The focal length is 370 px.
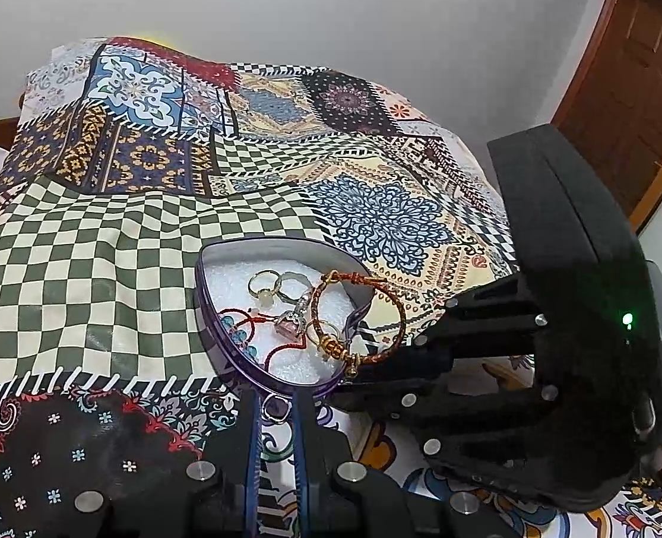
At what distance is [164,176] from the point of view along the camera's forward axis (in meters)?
0.326

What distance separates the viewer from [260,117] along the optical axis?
53.2 cm

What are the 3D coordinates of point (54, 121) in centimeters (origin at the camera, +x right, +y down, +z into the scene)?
(-30.1, -18.0, 30.0)

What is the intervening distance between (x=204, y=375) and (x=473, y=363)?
14.7 cm

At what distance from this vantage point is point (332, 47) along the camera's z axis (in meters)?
1.242

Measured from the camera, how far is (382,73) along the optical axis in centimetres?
139.1

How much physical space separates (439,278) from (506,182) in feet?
0.597

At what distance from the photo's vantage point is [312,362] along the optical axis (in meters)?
0.175

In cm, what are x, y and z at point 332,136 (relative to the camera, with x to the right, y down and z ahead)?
(0.7, -18.8, 49.6)

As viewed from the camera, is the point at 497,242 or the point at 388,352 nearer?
the point at 388,352

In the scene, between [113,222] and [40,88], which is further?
[40,88]

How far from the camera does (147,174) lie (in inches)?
12.45

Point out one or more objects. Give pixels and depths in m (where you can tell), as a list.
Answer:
- small silver ring (275, 409)
- patterned bedspread (88, 295): 0.169 m
- purple heart-shaped tin (207, 307): 0.179 m
- red-and-gold braided bracelet (397, 307)
- wooden door (646, 63)

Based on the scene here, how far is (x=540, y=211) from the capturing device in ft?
0.249

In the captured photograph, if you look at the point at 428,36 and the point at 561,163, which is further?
the point at 428,36

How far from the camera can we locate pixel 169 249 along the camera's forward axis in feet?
0.715

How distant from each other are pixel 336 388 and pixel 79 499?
137mm

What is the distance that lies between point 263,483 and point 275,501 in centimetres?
1.1
